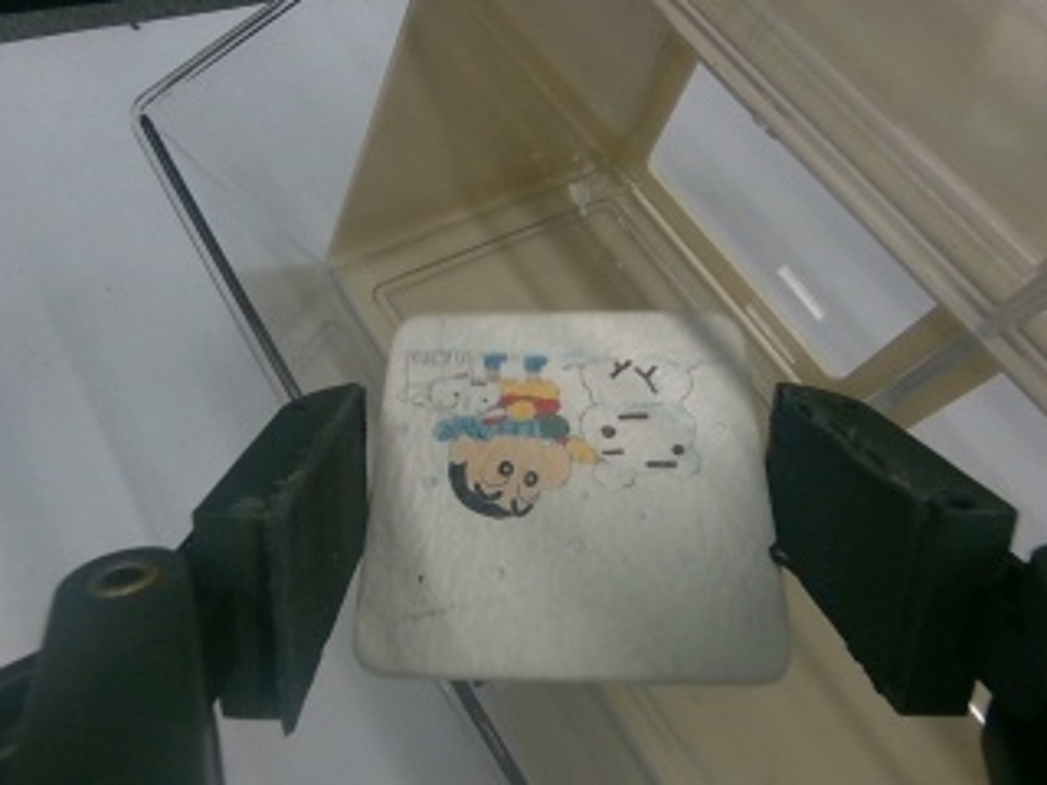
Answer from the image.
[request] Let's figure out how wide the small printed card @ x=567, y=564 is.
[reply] 4.8 cm
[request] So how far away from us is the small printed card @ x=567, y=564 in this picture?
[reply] 8.3 cm
